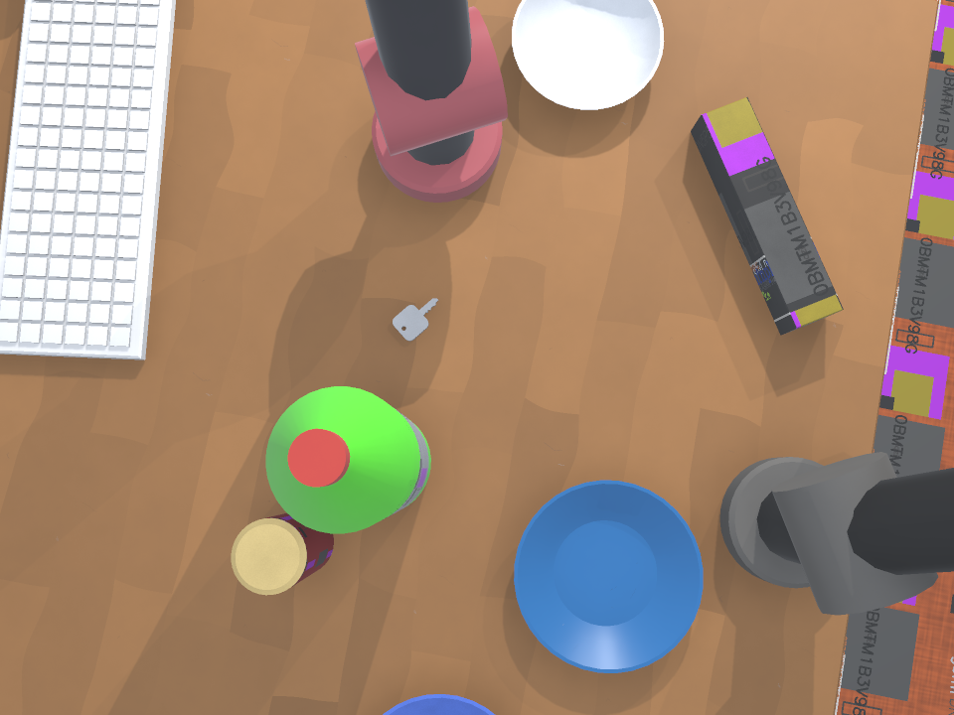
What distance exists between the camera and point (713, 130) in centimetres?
78.1

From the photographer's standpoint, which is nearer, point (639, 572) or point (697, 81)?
point (639, 572)

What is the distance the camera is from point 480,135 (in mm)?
785

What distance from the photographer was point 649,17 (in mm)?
811

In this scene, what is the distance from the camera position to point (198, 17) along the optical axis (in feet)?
2.74

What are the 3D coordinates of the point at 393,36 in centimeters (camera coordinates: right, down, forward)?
(-5.3, -20.4, 59.0)

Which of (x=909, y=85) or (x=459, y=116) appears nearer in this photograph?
(x=459, y=116)

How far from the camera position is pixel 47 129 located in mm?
804

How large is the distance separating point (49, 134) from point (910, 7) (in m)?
0.77

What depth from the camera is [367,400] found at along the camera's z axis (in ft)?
1.81

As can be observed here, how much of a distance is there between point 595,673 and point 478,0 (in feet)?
1.95

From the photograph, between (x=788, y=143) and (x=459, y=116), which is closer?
(x=459, y=116)

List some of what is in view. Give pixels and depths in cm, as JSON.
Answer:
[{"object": "bottle", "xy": [345, 460], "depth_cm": 47.8}, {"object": "can", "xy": [278, 554], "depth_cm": 64.6}]

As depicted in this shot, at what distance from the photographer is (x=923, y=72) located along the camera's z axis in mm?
829

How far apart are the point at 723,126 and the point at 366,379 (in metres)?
0.37

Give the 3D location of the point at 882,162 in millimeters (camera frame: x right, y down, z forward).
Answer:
(358, -172, 819)

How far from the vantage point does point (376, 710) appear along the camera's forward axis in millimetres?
763

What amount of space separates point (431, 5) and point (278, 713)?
1.838ft
